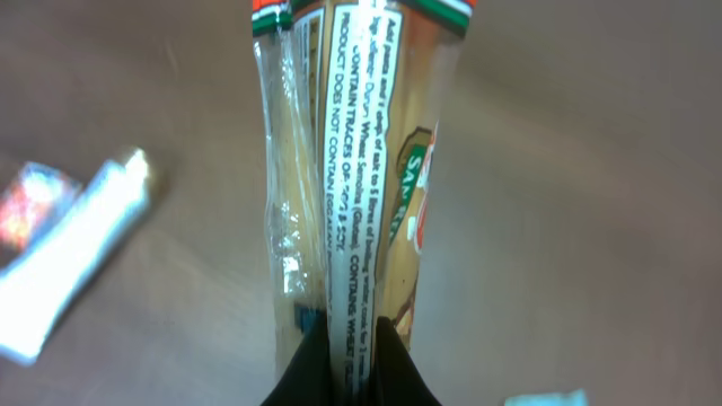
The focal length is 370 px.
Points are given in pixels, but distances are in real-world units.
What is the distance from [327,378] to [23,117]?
556mm

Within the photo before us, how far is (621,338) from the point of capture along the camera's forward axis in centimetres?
41.0

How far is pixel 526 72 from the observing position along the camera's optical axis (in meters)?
0.490

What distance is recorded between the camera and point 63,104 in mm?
448

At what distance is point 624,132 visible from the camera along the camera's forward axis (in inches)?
19.24

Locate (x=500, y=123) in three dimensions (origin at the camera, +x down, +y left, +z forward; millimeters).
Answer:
(-107, -194, 498)

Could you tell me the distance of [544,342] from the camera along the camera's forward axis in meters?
0.401

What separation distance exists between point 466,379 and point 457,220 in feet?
0.574

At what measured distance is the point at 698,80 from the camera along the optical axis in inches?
19.18

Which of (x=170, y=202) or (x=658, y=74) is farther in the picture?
(x=658, y=74)

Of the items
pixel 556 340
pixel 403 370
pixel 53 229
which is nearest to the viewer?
pixel 403 370

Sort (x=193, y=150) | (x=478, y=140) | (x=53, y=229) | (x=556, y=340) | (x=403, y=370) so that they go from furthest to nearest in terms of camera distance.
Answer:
(x=478, y=140), (x=193, y=150), (x=556, y=340), (x=53, y=229), (x=403, y=370)

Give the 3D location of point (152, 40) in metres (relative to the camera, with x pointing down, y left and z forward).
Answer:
(-0.220, 0.279, 0.493)

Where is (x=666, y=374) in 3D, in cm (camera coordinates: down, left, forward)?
(19.2, -34.1, 40.1)

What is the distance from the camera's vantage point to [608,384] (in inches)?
15.44

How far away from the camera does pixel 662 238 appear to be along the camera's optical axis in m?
0.460

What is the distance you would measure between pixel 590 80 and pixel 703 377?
375 millimetres

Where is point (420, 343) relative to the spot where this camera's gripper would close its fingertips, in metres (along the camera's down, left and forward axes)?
(0.116, -0.067, 0.294)

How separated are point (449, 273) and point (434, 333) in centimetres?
6.8

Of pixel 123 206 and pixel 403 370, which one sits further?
pixel 123 206

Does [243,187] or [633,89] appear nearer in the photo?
[243,187]

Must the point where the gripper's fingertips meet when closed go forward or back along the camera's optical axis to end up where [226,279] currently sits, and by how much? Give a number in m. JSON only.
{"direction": "forward", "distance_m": 0.299}

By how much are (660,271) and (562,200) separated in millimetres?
141

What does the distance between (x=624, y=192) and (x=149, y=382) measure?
1.966 ft

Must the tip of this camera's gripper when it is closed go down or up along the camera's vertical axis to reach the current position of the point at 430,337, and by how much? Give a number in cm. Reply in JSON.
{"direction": "down", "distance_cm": 11.1}

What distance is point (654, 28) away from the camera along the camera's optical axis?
0.500m

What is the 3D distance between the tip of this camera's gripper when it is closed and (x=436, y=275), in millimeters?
338
